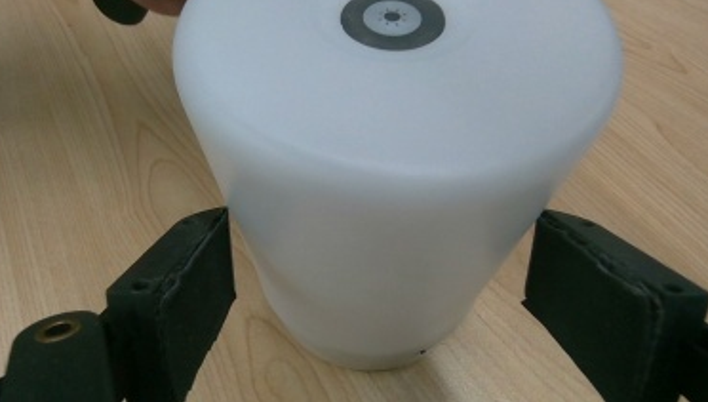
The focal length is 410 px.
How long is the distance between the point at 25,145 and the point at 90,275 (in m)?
0.096

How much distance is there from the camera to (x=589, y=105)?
0.062 meters

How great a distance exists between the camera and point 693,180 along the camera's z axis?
20.3cm

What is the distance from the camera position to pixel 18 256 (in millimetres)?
180

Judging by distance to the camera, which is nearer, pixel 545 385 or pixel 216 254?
pixel 216 254

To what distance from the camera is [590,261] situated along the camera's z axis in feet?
0.246

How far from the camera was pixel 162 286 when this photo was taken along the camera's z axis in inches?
2.55

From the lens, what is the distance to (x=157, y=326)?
6.3cm

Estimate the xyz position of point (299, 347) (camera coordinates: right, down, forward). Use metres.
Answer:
(-0.021, 0.057, 0.159)

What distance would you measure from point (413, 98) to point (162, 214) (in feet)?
0.541

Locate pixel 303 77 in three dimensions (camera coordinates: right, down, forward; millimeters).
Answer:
(-8, -19, 64)

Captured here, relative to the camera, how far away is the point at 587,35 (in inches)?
2.65

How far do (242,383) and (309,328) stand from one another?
0.051 metres

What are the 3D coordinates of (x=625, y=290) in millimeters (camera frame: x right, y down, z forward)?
(44, 15, 68)

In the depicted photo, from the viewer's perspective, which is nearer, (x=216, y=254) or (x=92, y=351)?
(x=92, y=351)

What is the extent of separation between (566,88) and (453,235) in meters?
0.028

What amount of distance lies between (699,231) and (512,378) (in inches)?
4.49

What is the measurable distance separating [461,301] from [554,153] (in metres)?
0.068

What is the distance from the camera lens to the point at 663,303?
0.209 feet

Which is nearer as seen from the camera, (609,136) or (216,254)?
(216,254)

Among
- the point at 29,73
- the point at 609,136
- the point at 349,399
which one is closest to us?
the point at 349,399

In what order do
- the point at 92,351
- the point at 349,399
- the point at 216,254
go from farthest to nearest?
the point at 349,399
the point at 216,254
the point at 92,351

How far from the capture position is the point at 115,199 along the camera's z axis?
197 mm
